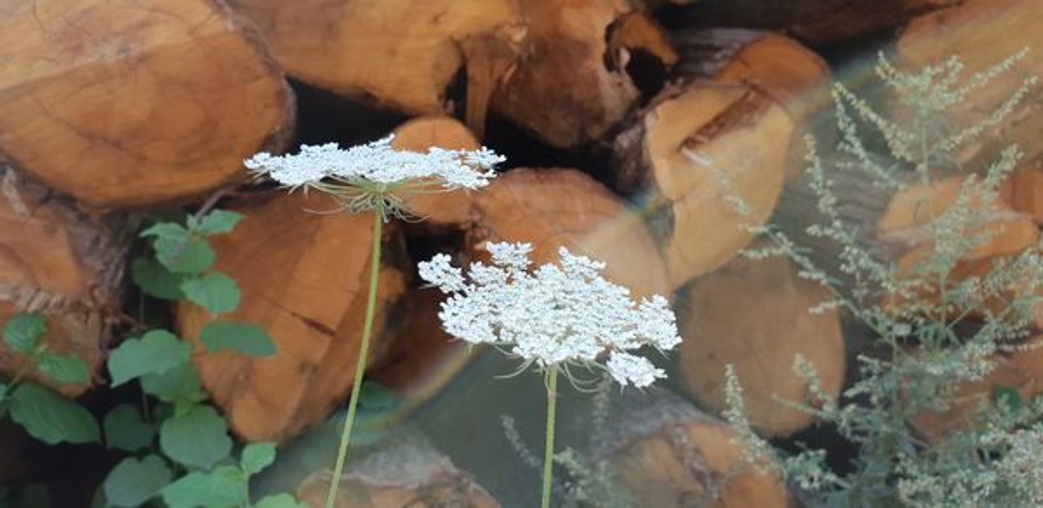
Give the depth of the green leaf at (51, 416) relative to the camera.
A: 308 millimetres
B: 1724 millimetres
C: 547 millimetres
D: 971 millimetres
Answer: D
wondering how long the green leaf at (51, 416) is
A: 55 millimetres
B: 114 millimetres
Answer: A
